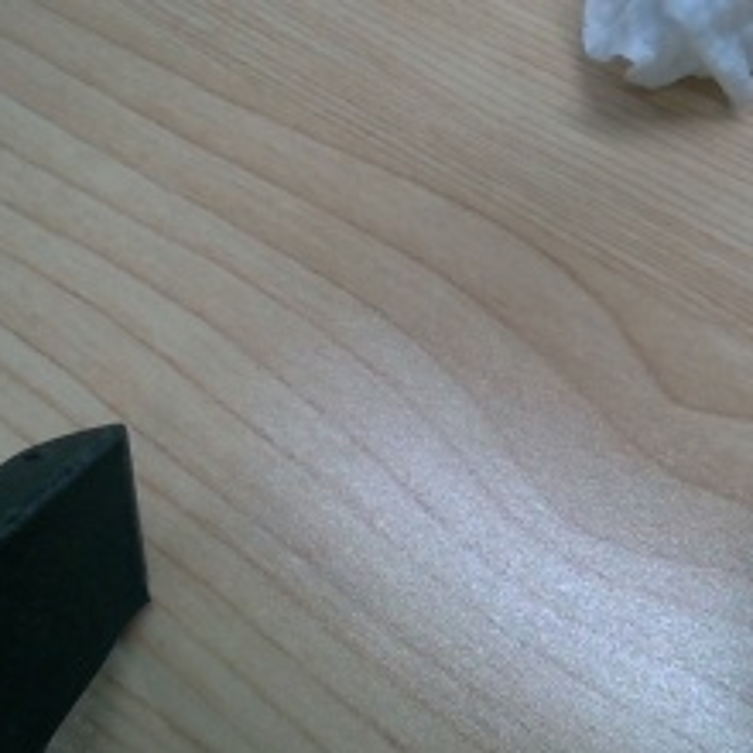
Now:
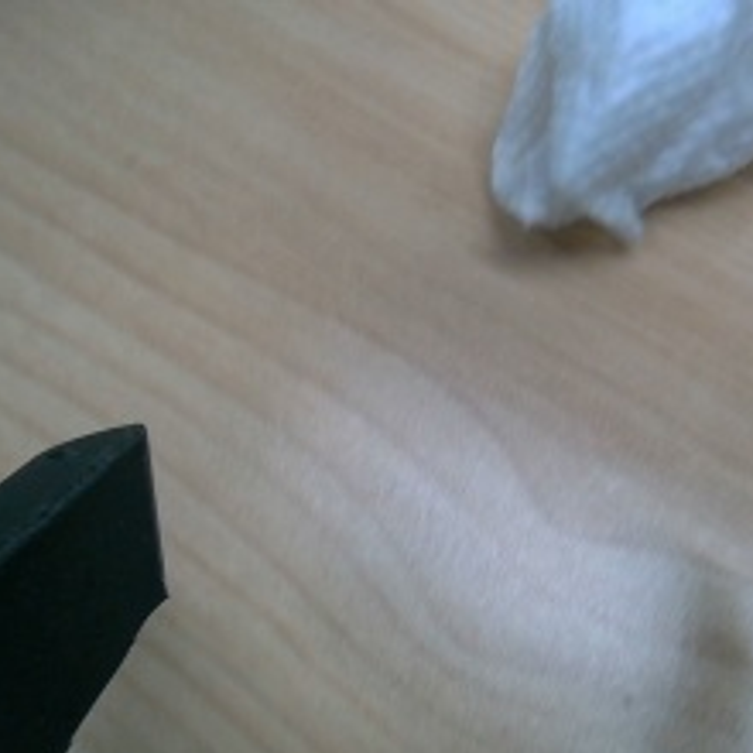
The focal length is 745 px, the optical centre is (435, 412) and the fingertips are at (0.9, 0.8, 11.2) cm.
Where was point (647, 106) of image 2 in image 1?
out of view
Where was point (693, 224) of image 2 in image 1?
out of view
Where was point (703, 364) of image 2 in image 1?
out of view
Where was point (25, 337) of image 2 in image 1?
[58, 193]
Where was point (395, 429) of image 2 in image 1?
[485, 293]
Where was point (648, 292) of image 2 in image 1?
out of view
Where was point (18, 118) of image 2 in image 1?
out of view
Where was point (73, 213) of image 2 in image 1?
[112, 74]
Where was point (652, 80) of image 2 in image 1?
out of view
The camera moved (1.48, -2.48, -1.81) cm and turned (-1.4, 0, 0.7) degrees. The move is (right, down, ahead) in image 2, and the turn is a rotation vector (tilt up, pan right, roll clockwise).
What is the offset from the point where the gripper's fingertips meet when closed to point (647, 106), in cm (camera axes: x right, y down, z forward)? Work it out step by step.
Same point in image 1: out of view, so can't triangulate
Depth: about 13.0 cm
Right of the camera = (x - centre x) * depth / focal length = (647 - 435) * 13.0 / 745 = 3.7 cm
Down from the camera = (y - centre y) * depth / focal length = (106 - 412) * 13.0 / 745 = -5.3 cm
From the fingertips = (right, down, depth) - fingertips = (3.7, -5.3, 13.0) - (0.9, 0.8, 11.2) = (2.8, -6.1, 1.8) cm
Is that point where the fingertips would close? no
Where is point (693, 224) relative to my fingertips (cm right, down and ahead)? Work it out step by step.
Same point in image 1: out of view, so can't triangulate
Depth: about 15.4 cm
Right of the camera = (x - centre x) * depth / focal length = (693 - 435) * 15.4 / 745 = 5.3 cm
Down from the camera = (y - centre y) * depth / focal length = (224 - 412) * 15.4 / 745 = -3.9 cm
From the fingertips = (right, down, depth) - fingertips = (5.3, -3.9, 15.4) - (0.9, 0.8, 11.2) = (4.4, -4.7, 4.2) cm
Is that point where the fingertips would close? no
